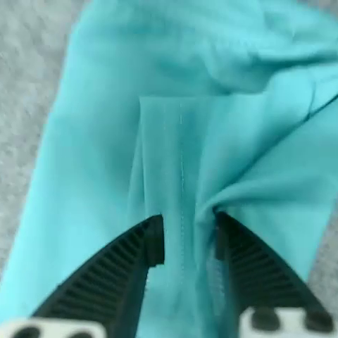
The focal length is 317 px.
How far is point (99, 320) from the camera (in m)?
0.079
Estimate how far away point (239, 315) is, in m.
0.078
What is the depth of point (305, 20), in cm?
12.5
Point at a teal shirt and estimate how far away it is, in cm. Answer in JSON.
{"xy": [268, 183], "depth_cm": 12.8}
